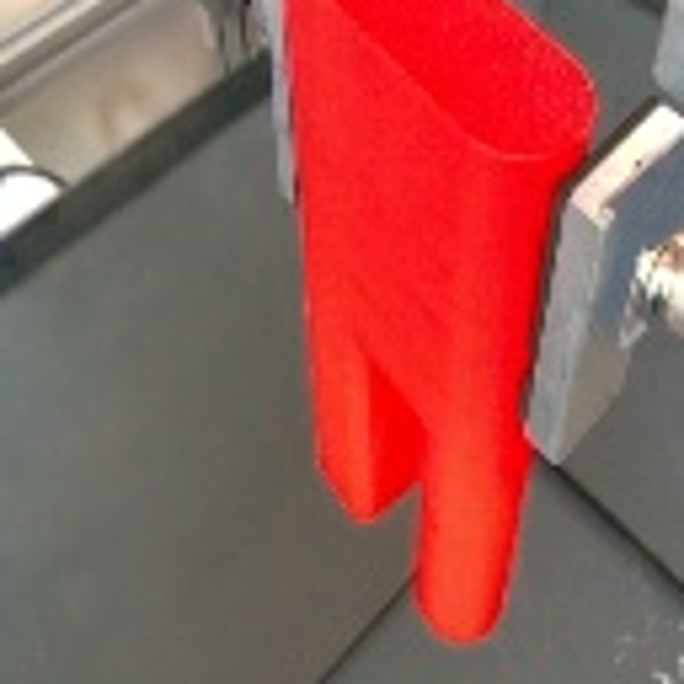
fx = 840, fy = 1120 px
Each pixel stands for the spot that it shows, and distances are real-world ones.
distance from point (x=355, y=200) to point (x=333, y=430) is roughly 5.7 centimeters
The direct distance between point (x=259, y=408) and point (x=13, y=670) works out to 14.7 centimeters.
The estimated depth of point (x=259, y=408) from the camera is 43.1 centimeters.
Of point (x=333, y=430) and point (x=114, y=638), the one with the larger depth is point (x=114, y=638).
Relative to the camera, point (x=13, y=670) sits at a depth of 37.0 centimeters.
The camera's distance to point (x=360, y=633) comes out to 45.3 centimeters.
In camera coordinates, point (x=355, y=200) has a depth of 13.8 centimeters.
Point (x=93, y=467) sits 39.1 centimeters from the camera.
